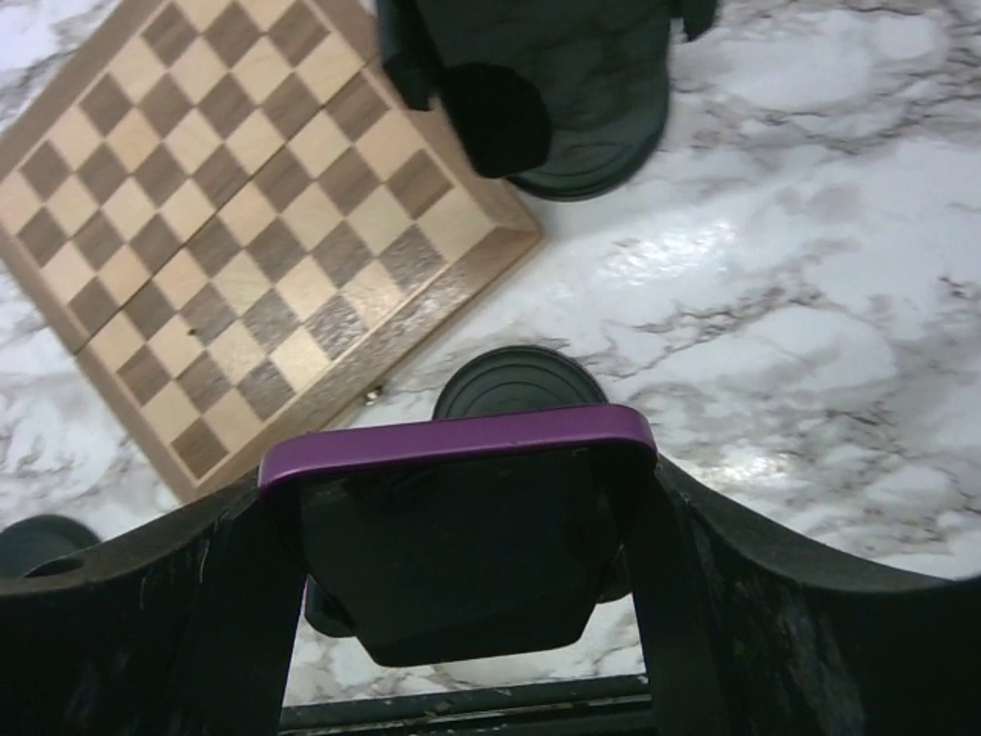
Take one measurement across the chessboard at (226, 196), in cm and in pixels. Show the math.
Real size ≈ 28.7 cm
Edges: (96, 33), (377, 384)
Apparent size = √((377 - 96)² + (384 - 33)²) = 450 px
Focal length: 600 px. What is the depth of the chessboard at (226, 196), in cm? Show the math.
Distance from the camera = focal length · real size / apparent size = 600 · 28.7 / 450 = 38.3 cm
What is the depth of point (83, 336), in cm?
39.1
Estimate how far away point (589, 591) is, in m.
0.154
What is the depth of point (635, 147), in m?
0.332
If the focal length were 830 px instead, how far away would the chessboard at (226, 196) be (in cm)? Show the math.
Distance from the camera = focal length · real size / apparent size = 830 · 28.7 / 450 = 52.9 cm
